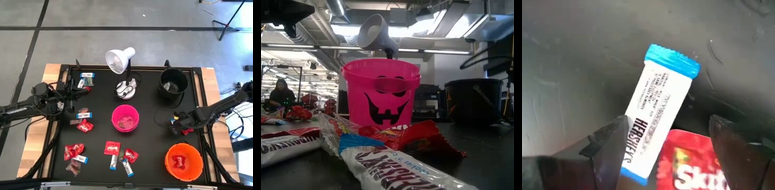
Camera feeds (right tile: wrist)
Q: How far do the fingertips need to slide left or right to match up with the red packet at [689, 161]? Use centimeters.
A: 1.3 to the right
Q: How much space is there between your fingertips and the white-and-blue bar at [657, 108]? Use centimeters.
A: 1.4
